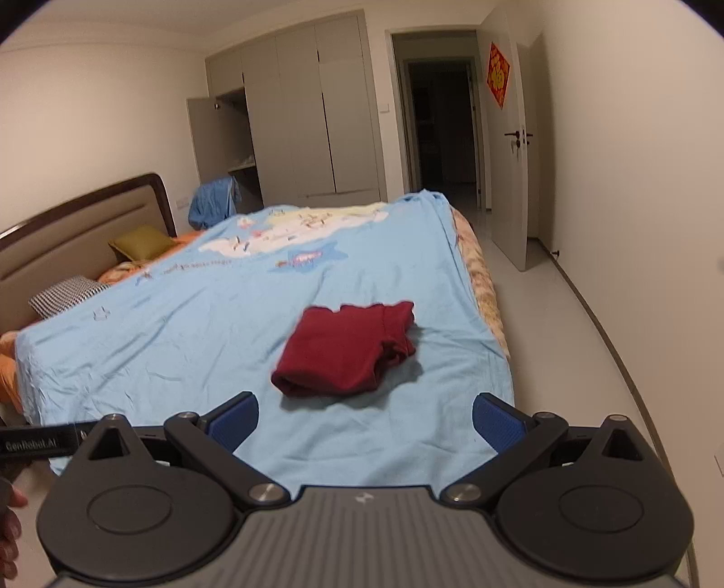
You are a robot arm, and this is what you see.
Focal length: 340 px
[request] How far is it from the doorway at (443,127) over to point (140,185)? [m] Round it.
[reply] 4.0 meters
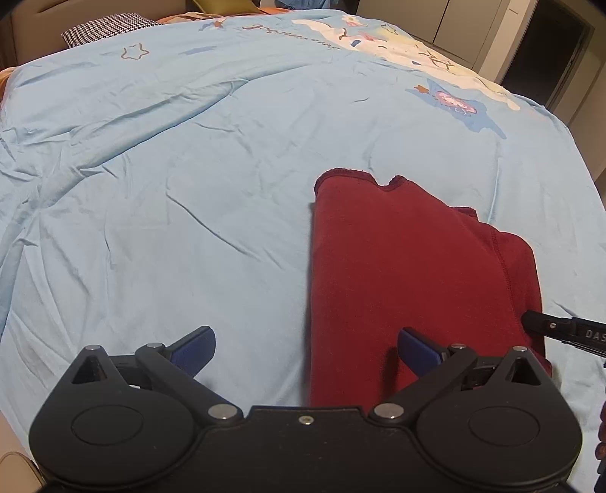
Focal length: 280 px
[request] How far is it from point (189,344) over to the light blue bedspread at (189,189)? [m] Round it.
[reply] 0.2 meters
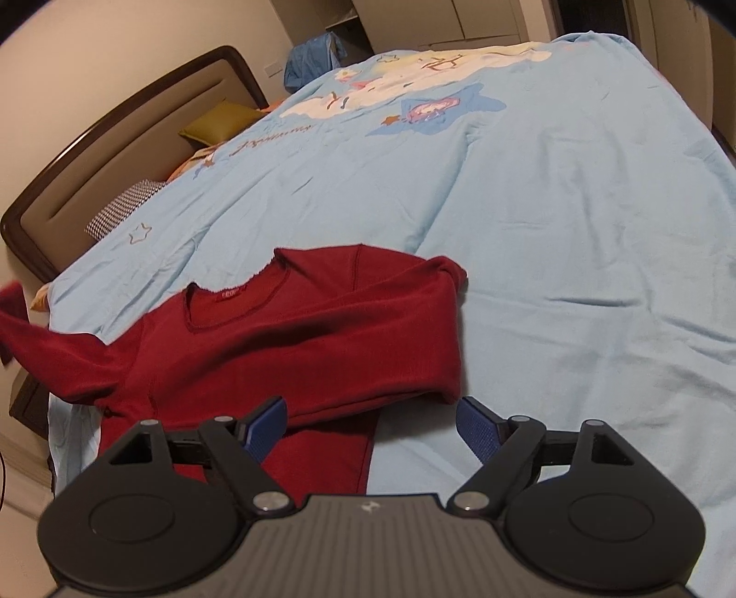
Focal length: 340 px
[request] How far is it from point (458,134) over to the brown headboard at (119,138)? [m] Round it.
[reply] 1.8 meters
